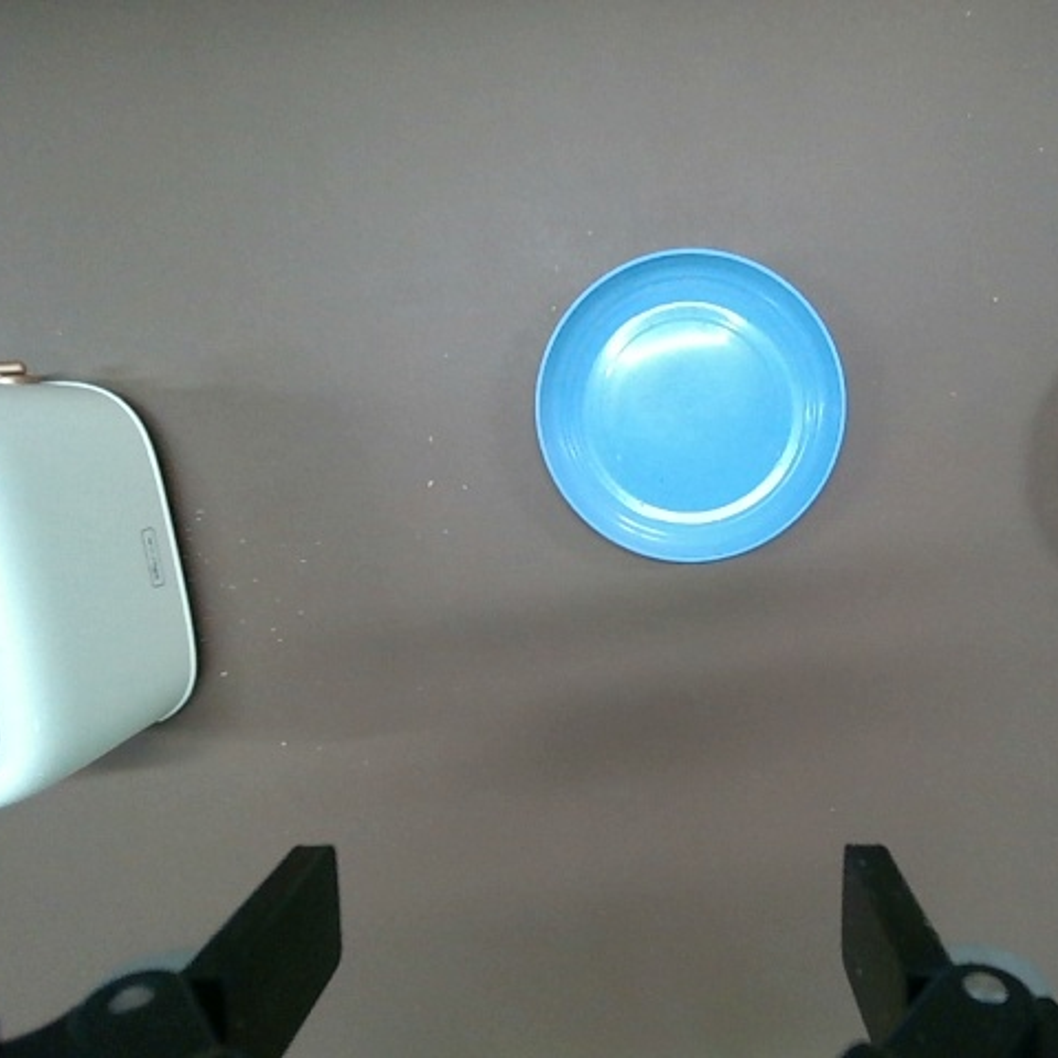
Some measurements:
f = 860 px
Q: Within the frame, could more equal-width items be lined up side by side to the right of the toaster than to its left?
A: Yes
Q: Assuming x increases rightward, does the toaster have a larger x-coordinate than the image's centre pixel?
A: No
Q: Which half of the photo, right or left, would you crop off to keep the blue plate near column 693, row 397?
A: Left
